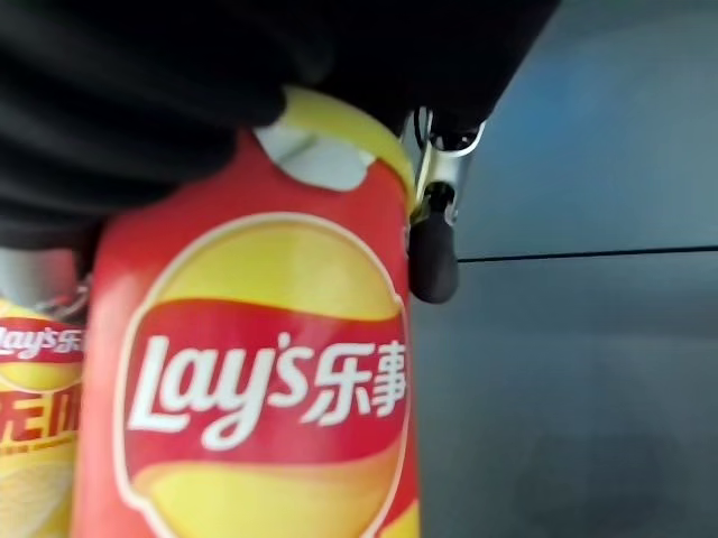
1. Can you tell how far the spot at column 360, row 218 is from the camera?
About 6.2 centimetres
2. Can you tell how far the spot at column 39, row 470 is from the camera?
About 9.4 centimetres
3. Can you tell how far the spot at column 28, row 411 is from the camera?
About 9.6 centimetres
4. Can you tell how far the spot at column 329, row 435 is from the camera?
About 5.5 centimetres
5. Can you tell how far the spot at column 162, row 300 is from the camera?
About 5.5 centimetres
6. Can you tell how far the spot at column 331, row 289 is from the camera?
About 5.8 centimetres
